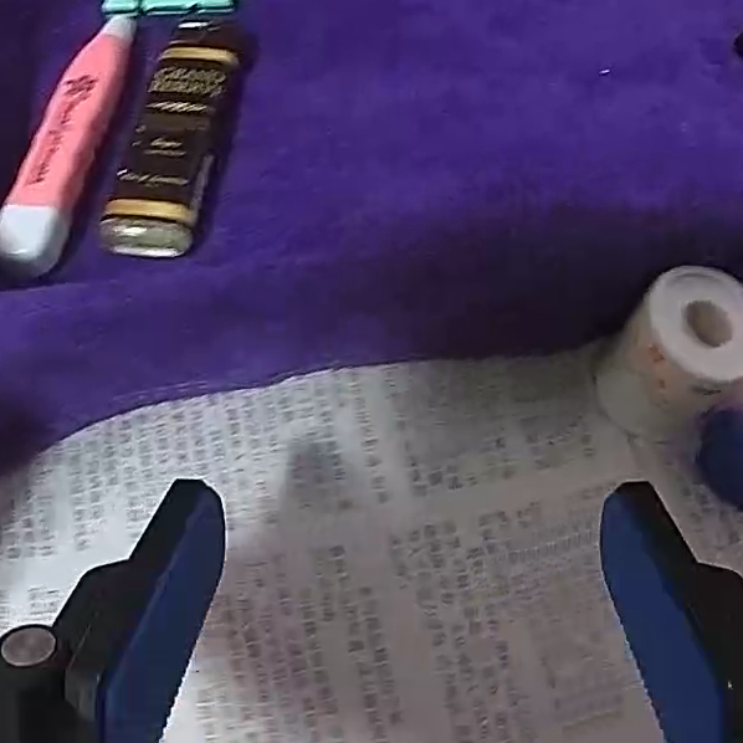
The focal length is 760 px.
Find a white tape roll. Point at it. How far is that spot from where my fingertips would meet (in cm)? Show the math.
Where the fingertips would meet: pixel (411, 499), depth ≈ 13.1 cm
White tape roll: pixel (697, 331), depth ≈ 15.7 cm
Ahead = object depth - fingertip depth = 15.7 - 13.1 = 2.6 cm
Right of the fingertips ≈ 6.2 cm
Down from the fingertips ≈ -2.8 cm
Distance = sqrt(ahead^2 + right^2 + down^2) = sqrt(2.6^2 + 6.2^2 + (-2.8)^2) = 7.3 cm
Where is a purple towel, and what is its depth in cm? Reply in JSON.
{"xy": [497, 112], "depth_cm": 21.3}
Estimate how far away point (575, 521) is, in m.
0.157
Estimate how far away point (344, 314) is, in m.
0.147
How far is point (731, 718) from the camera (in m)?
0.065
